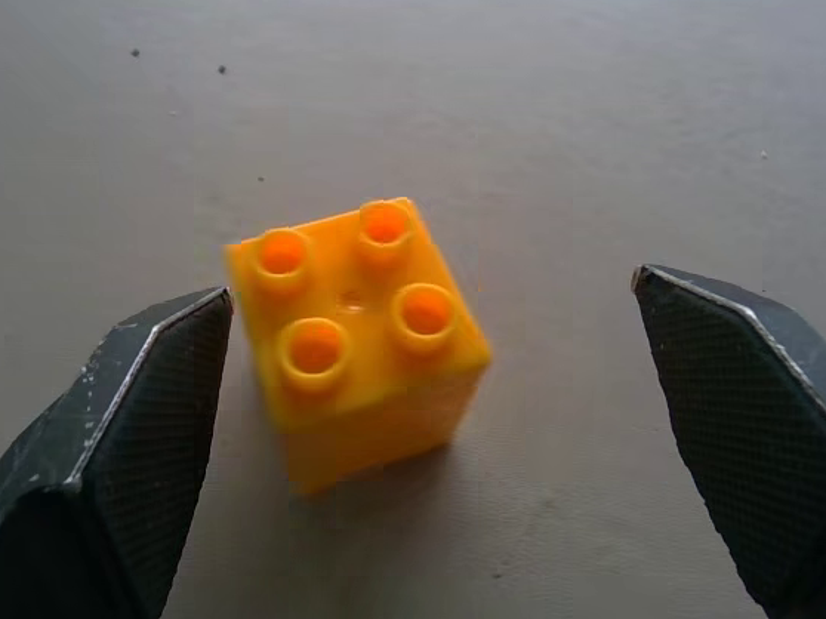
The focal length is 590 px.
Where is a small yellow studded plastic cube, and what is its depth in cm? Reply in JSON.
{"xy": [358, 339], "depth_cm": 9.2}
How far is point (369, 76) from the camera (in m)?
0.18
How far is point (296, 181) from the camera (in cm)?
15.6
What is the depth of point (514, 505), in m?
0.11
